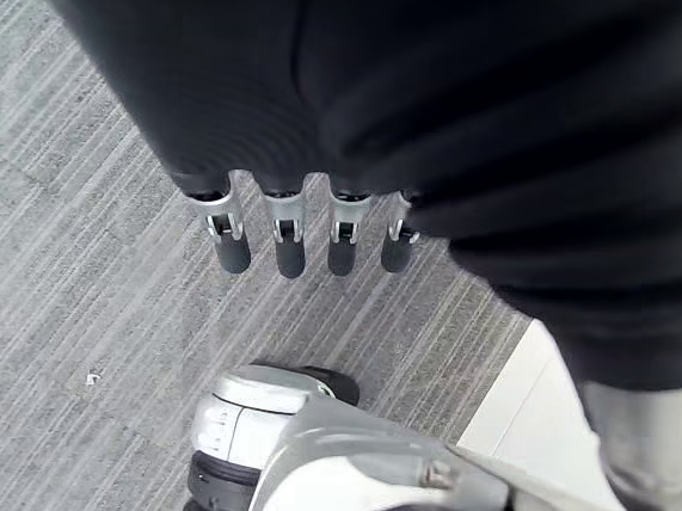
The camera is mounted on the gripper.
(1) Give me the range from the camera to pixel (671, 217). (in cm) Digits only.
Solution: 6.6
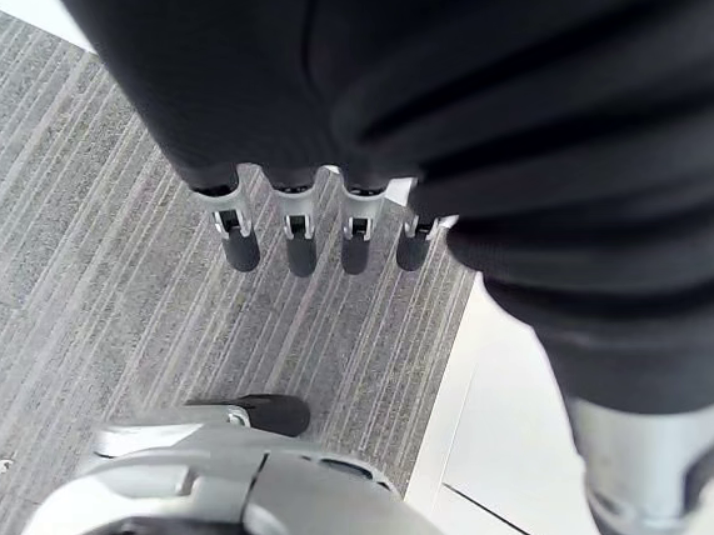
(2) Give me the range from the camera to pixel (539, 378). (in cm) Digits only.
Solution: 43.7
